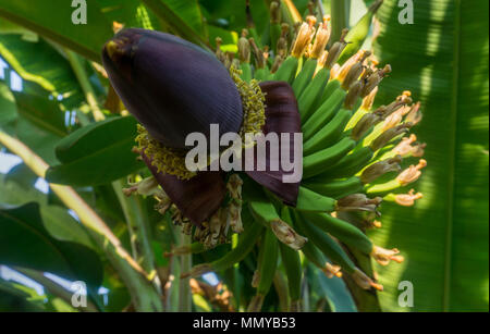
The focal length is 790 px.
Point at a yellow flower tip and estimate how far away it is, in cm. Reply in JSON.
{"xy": [321, 39], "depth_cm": 83.9}
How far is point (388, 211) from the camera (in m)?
1.017
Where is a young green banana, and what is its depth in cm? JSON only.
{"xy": [292, 268], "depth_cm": 87.5}
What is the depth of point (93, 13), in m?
0.992
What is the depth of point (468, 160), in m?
1.006
